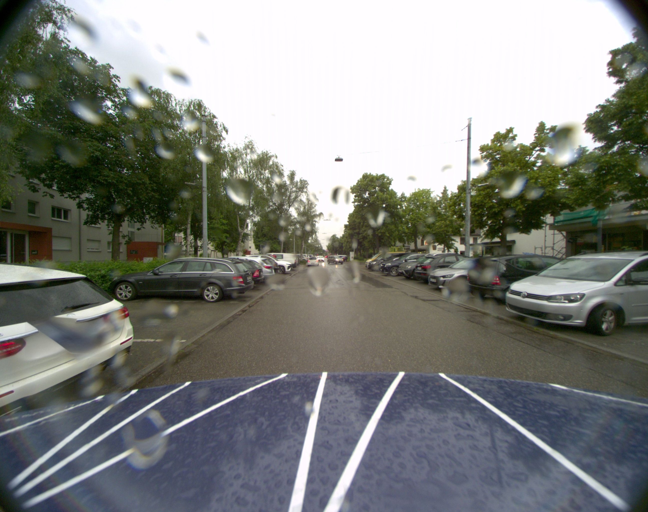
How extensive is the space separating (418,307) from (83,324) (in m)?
7.69

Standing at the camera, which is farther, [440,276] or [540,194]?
[540,194]

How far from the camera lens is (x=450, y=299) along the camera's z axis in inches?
348

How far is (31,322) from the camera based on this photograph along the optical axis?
209 cm

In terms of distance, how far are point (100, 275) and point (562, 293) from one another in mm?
12593

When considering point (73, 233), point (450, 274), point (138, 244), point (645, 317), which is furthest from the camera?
point (138, 244)

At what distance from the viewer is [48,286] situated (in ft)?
8.54

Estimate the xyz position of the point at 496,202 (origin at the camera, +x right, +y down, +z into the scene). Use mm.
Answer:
(12706, -4165, 16934)

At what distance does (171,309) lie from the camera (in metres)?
7.11

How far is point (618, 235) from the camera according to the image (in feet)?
55.3

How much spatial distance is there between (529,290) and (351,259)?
47.5 meters

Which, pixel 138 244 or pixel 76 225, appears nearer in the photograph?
pixel 76 225

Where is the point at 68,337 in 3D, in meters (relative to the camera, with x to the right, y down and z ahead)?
(-2.56, 0.79, 2.27)

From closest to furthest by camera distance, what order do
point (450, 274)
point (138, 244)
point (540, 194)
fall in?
point (450, 274)
point (540, 194)
point (138, 244)

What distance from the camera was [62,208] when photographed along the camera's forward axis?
2060 cm

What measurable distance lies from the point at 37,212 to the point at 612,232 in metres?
43.9

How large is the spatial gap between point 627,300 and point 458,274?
5.22m

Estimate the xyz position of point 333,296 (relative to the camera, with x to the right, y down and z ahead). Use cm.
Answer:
(33, 155, 922)

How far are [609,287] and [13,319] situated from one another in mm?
8897

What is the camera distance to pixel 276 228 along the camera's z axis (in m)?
34.0

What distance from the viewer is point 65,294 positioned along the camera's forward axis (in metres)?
2.50

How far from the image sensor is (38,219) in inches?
722
